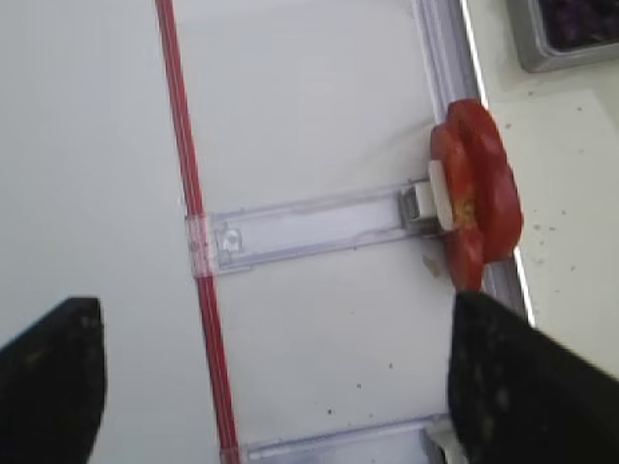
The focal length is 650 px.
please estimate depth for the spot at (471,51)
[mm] I'd say 401 mm.
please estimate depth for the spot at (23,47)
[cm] Looks like 41.0 cm.
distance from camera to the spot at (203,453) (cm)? It's 39.9 cm away.
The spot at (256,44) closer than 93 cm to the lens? yes
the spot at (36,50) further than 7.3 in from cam yes
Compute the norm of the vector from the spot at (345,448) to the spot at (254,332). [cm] They're about 8.6 cm apart.
